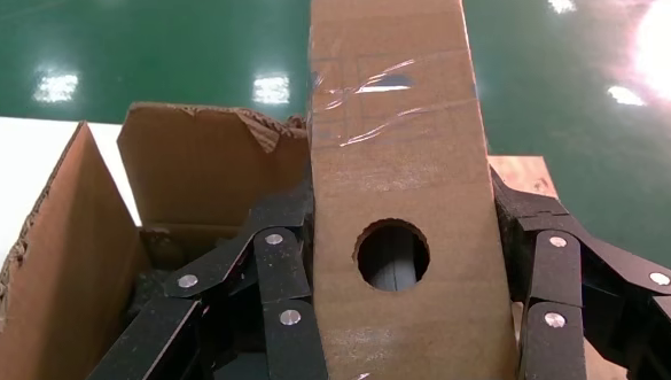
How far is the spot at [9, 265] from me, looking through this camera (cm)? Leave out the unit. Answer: 30.1
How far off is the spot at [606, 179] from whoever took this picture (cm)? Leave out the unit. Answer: 150.9
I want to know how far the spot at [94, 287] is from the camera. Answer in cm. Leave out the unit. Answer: 41.0
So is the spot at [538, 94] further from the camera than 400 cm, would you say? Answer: No
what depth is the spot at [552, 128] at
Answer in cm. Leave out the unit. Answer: 164.0
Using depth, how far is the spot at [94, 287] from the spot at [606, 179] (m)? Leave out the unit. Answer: 1.515
